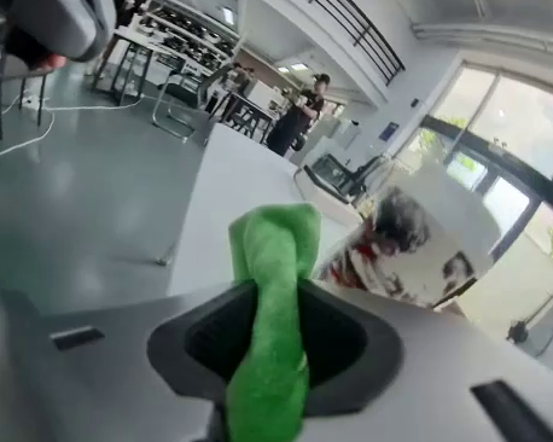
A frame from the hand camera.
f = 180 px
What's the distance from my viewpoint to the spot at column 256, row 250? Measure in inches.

It's about 4.7 in away.

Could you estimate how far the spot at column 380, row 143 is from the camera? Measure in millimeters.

That's 3267 mm.

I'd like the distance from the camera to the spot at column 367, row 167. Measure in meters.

About 3.095 m from the camera.

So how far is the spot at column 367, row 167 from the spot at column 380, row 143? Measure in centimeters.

Straight line: 79.4 cm.

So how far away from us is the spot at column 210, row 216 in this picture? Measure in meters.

The camera is 0.222 m from the spot at column 210, row 216.

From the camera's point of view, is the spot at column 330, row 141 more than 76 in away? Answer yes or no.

yes

